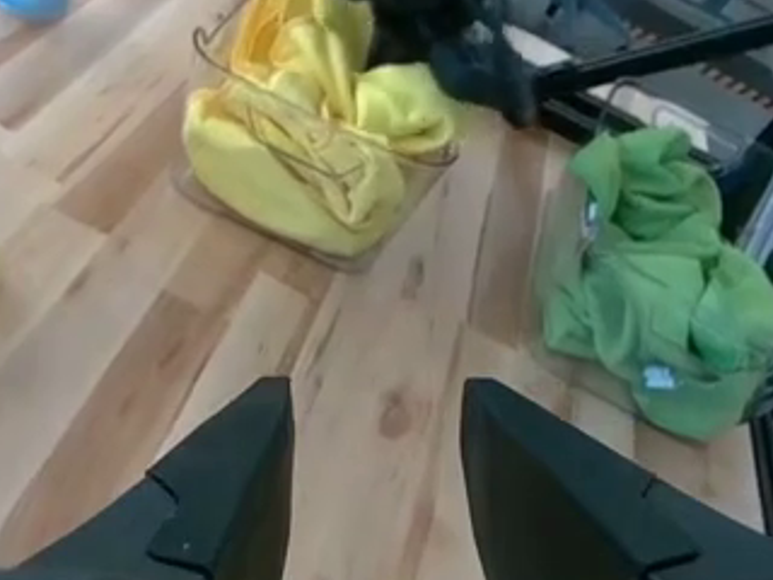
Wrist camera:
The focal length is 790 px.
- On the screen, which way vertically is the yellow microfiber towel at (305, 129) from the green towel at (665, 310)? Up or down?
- Up
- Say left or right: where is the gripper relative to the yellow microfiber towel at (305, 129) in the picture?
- Right
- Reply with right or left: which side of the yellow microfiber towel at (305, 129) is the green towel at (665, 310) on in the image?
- Right
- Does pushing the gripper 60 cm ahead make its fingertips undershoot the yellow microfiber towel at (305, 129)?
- Nope
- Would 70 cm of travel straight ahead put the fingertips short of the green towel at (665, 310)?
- Nope
